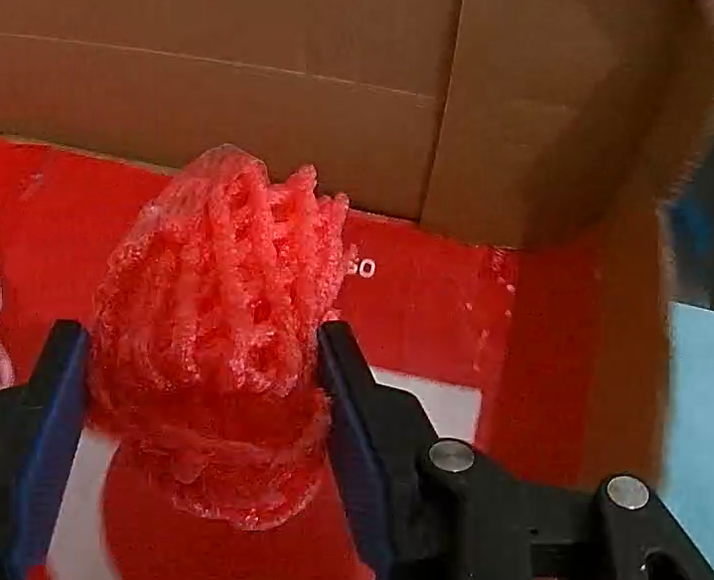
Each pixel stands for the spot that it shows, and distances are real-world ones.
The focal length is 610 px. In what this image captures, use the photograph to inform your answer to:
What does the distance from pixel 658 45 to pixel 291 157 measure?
5.58 inches

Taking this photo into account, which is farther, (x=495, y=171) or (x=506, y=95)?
(x=495, y=171)

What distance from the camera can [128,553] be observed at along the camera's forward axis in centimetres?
17.9

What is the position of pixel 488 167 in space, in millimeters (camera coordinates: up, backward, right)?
(41, -211, 47)

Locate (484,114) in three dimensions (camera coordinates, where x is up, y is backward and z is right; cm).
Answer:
(5.5, -19.2, 4.3)

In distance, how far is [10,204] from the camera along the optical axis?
0.793 feet

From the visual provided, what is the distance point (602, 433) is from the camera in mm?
169

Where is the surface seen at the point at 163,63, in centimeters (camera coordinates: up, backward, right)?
(8.2, -20.2, -6.8)

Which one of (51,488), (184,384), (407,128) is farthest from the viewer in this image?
(407,128)

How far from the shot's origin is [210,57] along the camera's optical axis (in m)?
0.196

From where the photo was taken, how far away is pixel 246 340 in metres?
0.103

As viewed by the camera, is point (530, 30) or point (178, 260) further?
point (530, 30)

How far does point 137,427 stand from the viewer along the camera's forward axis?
10.7cm

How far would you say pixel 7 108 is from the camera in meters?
0.243

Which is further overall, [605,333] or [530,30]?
[605,333]

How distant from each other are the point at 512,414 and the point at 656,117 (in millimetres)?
108

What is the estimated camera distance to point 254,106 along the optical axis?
0.696 feet

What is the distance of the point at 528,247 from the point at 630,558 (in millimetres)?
185

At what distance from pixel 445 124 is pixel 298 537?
143mm

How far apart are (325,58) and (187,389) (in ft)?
0.414

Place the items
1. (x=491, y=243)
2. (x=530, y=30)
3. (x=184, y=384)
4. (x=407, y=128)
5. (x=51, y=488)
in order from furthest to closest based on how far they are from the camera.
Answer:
(x=491, y=243) > (x=407, y=128) > (x=530, y=30) > (x=184, y=384) > (x=51, y=488)

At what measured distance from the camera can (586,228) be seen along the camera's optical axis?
22.1 cm

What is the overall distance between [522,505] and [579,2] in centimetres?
13.4
